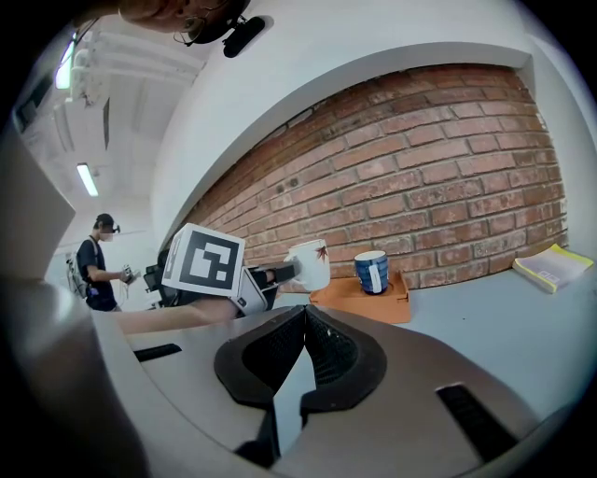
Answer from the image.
**Guess how far the surface at (336, 276) is from the lens. Spell it out.**
Nineteen inches

**camera to the surface at (204, 274) distance pls
Spell it out.**
Four inches

**i need the depth for the surface at (230, 315)
Spell it out.**
Five inches

**For this image, determine the depth of the surface at (369, 290). Spell it out.**
Eleven inches

**Give the depth of the surface at (197, 236) relative to the camera. Spell it out.**
Five inches

**how far between the surface at (237, 267) and the surface at (272, 195)
Spell it out.**
Nineteen inches

**So how far is the surface at (204, 274) from the surface at (230, 315)? Spell it out.**
Two inches

